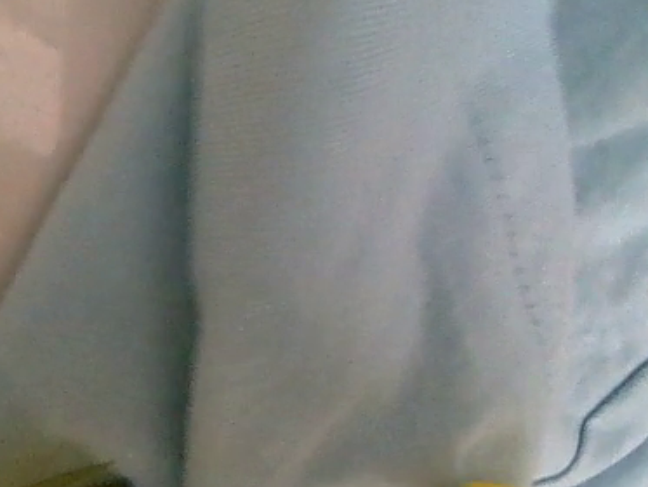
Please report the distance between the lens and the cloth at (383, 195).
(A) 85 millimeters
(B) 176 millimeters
(A)
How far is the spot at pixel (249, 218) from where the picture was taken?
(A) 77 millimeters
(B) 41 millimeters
(A)
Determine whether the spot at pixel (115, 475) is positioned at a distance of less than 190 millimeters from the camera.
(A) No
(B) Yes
(B)
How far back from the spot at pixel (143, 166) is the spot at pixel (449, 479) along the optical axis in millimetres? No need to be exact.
22 millimeters
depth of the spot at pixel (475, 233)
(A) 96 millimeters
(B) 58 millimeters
(A)
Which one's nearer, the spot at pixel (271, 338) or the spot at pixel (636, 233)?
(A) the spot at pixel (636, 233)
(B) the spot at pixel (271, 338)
(B)
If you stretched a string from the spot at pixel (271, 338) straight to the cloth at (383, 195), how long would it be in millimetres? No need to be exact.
22 millimeters
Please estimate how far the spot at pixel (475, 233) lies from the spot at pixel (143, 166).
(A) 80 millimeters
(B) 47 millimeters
(B)
